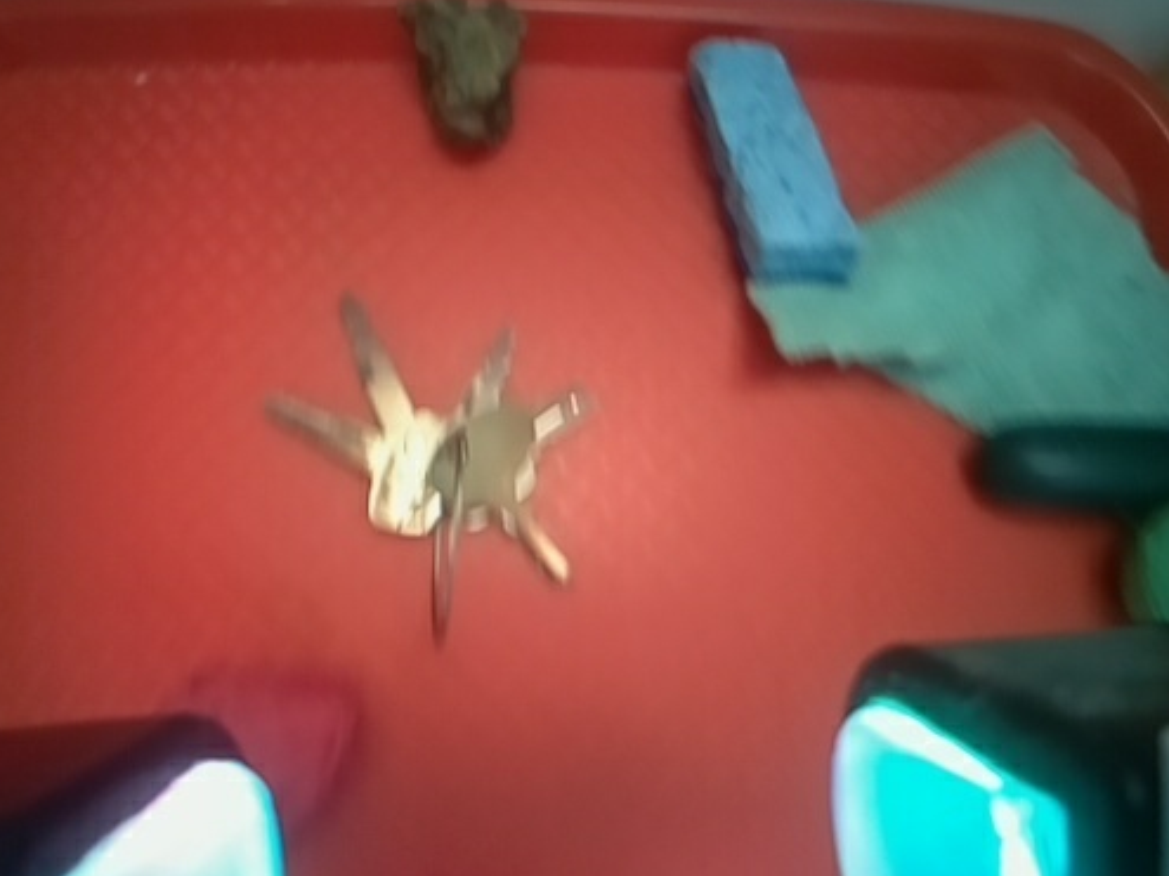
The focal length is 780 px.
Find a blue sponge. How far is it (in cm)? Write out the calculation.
Position in the image: (768, 161)
Edge pixels: (719, 178), (823, 147)
Apparent size = sqrt((823 - 719)^2 + (178 - 147)^2) = 109 px
Real size: about 2.9 cm
Distance = focal length * real size / apparent size = 780 * 2.9 / 109 = 20.8 cm
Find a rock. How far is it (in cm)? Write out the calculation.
Position in the image: (466, 60)
Edge pixels: (421, 81), (519, 55)
Apparent size = sqrt((519 - 421)^2 + (81 - 55)^2) = 101 px
Real size: about 2.8 cm
Distance = focal length * real size / apparent size = 780 * 2.8 / 101 = 21.6 cm
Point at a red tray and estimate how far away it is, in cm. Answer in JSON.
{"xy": [135, 175], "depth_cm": 21.1}
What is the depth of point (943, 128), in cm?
22.5
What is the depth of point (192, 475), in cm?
20.1
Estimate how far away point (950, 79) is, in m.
0.22
